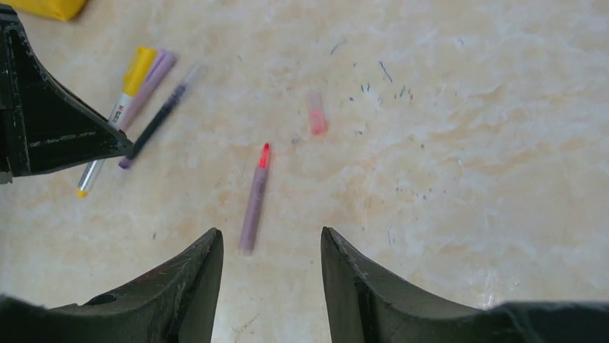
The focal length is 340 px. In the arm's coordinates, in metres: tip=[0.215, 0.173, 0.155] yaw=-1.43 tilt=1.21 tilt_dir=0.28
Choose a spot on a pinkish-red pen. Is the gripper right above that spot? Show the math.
Pinkish-red pen: at (252, 216)
Going straight down, the gripper lands at: (331, 264)
Gap right in the image ≈ -0.068 m
Gap up in the image ≈ 0.043 m
Image right, in the arm's axes = (cos(yaw), sin(yaw)) = (cos(-1.43), sin(-1.43)) = (0.140, -0.990)
Image up, in the arm's axes = (-sin(yaw), cos(yaw)) = (0.990, 0.140)
Move = gap right × image right + gap up × image up = -0.068 × (0.140, -0.990) + 0.043 × (0.990, 0.140) = (0.033, 0.073) m
Target = tip + move = (0.215, 0.173) + (0.033, 0.073) = (0.248, 0.246) m
Length of the move = √(0.033² + 0.073²) = 0.080 m
Lined up (within 0.02 m)? 0.080 ≥ 0.02, so no
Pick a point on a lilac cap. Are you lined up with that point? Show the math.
Lilac cap: at (165, 58)
Going straight down, the gripper lands at: (331, 264)
Gap right in the image ≈ -0.173 m
Gap up in the image ≈ 0.227 m
Image right, in the arm's axes = (cos(yaw), sin(yaw)) = (cos(-1.43), sin(-1.43)) = (0.140, -0.990)
Image up, in the arm's axes = (-sin(yaw), cos(yaw)) = (0.990, 0.140)
Move = gap right × image right + gap up × image up = -0.173 × (0.140, -0.990) + 0.227 × (0.990, 0.140) = (0.201, 0.203) m
Target = tip + move = (0.215, 0.173) + (0.201, 0.203) = (0.416, 0.376) m
Length of the move = √(0.201² + 0.203²) = 0.286 m
Lined up (within 0.02 m)? 0.286 ≥ 0.02, so no
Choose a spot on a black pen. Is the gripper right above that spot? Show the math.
Black pen: at (175, 98)
Going straight down, the gripper lands at: (331, 264)
Gap right in the image ≈ -0.161 m
Gap up in the image ≈ 0.179 m
Image right, in the arm's axes = (cos(yaw), sin(yaw)) = (cos(-1.43), sin(-1.43)) = (0.140, -0.990)
Image up, in the arm's axes = (-sin(yaw), cos(yaw)) = (0.990, 0.140)
Move = gap right × image right + gap up × image up = -0.161 × (0.140, -0.990) + 0.179 × (0.990, 0.140) = (0.155, 0.184) m
Target = tip + move = (0.215, 0.173) + (0.155, 0.184) = (0.370, 0.357) m
Length of the move = √(0.155² + 0.184²) = 0.241 m
Lined up (within 0.02 m)? 0.241 ≥ 0.02, so no
